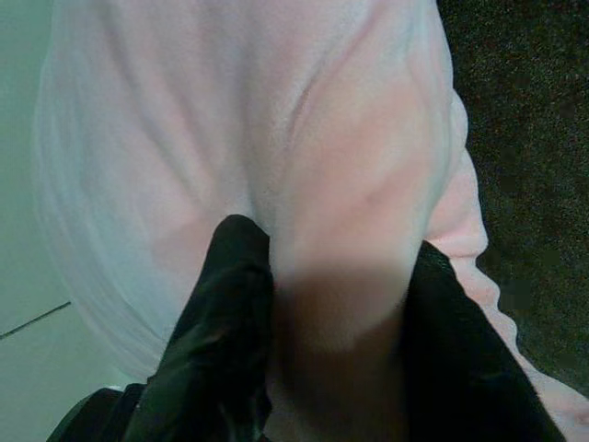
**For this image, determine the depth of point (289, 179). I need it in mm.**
~69 mm

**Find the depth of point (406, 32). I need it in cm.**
~7.3 cm

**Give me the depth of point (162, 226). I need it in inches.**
~4.3 in

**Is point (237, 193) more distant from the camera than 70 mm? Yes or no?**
Yes

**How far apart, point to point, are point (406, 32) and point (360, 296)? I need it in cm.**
~5.1 cm

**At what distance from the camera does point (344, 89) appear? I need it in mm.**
~66 mm

